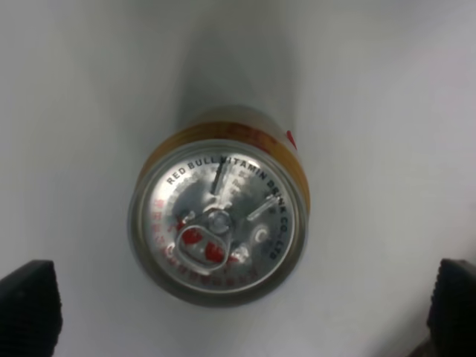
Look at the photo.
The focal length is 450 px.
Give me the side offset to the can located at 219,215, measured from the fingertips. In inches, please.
0.4 to the left
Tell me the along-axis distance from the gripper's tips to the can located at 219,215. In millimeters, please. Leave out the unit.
31
